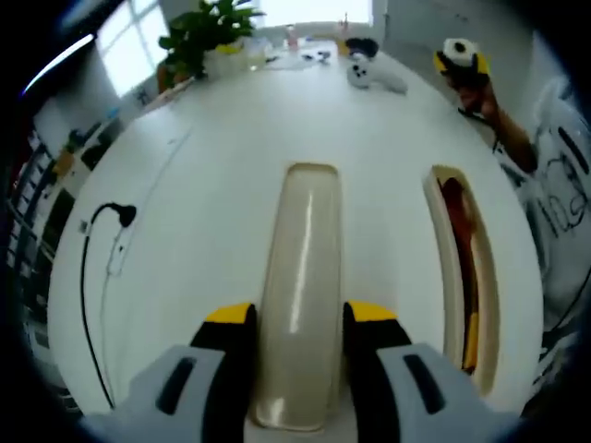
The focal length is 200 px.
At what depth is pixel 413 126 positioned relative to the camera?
0.237m

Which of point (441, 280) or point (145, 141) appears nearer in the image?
point (441, 280)

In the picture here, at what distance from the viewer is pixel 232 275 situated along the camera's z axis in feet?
0.504

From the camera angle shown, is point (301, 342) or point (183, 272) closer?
point (301, 342)

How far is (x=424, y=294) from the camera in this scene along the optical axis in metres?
0.124

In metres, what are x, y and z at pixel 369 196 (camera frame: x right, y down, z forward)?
(0.068, -0.023, 0.179)

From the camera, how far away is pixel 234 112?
317 mm

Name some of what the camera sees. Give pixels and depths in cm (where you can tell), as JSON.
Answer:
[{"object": "white table", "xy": [203, 185], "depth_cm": 21.7}, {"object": "open case tray", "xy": [445, 268], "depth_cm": 12.6}, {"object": "black cable", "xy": [83, 274]}]

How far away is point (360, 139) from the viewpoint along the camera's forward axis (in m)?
0.226

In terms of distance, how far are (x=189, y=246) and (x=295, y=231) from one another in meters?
0.116

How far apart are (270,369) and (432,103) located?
19.51 inches

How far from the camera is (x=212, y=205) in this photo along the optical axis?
0.647 ft

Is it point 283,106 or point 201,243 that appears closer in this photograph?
point 201,243

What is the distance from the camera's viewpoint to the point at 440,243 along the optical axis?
0.138m

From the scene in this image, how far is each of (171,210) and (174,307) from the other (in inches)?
4.76

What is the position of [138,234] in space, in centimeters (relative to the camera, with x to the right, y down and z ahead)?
(-21.9, 2.1, 19.2)

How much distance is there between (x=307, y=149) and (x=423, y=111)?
25.6 centimetres

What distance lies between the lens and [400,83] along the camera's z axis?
0.944 feet
